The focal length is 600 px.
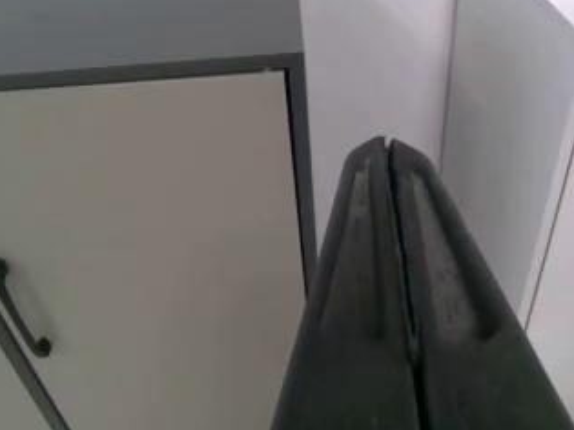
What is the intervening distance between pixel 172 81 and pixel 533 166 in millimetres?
262

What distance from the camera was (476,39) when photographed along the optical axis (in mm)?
523

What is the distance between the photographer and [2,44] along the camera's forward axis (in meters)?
0.368

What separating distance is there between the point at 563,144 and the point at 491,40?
0.499ft

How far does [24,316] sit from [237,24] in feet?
0.890

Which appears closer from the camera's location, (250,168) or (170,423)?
(250,168)

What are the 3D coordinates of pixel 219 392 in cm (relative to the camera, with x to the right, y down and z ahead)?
(-5.7, 15.4, 53.5)

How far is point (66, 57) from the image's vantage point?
1.140 ft

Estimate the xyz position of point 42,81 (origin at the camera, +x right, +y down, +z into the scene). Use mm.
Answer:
(-135, -75, 341)

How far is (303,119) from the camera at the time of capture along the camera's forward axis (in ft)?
1.190

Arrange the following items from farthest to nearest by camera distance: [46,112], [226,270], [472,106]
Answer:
[472,106], [226,270], [46,112]

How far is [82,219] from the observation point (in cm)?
40.6

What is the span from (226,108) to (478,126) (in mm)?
285

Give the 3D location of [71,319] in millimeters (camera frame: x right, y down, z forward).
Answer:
(-161, 78, 469)

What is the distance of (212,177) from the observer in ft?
1.268

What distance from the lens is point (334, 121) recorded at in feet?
2.112

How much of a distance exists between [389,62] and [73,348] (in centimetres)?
39.3

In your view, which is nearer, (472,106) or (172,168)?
(172,168)

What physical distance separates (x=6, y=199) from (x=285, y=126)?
0.185 metres

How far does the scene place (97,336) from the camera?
1.580ft

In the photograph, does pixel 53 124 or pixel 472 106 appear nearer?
pixel 53 124

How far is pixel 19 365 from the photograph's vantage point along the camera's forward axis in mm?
501

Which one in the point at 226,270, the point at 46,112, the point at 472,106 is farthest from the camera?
the point at 472,106
